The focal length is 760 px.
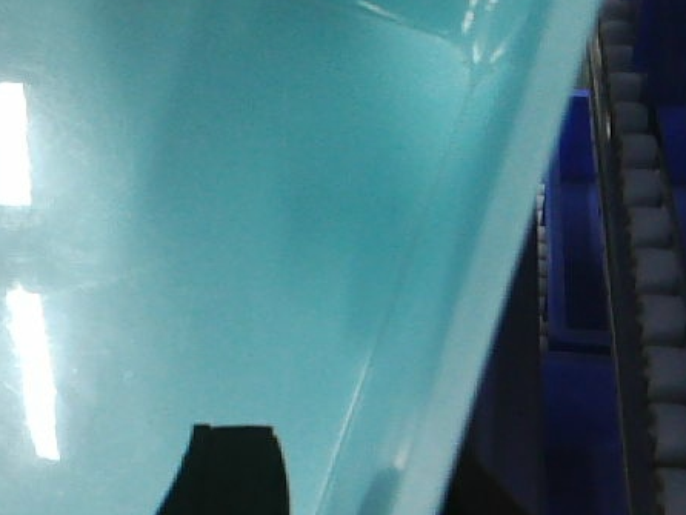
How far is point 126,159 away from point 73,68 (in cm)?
2.8

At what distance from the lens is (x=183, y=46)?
0.656 feet

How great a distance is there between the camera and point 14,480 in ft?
0.59

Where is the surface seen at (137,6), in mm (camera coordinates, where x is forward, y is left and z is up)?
(201, 54, 66)

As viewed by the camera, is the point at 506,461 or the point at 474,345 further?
the point at 506,461

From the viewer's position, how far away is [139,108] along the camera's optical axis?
0.20 metres

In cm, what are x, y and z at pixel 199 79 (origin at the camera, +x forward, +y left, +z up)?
(19.9, 3.8, 4.7)

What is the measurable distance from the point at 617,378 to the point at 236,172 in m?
0.29

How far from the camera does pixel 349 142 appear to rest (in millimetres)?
202

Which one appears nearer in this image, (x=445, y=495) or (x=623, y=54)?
(x=445, y=495)

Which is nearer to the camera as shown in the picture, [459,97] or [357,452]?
[357,452]

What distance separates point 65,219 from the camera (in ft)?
0.62

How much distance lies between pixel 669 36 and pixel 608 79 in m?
0.07

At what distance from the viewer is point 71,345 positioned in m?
0.19

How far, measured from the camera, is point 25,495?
7.10 inches

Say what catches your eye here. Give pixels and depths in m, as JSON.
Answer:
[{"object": "bin", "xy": [129, 159], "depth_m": 0.193}]

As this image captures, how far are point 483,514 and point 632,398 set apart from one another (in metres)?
0.35

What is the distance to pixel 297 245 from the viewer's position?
19.6 centimetres
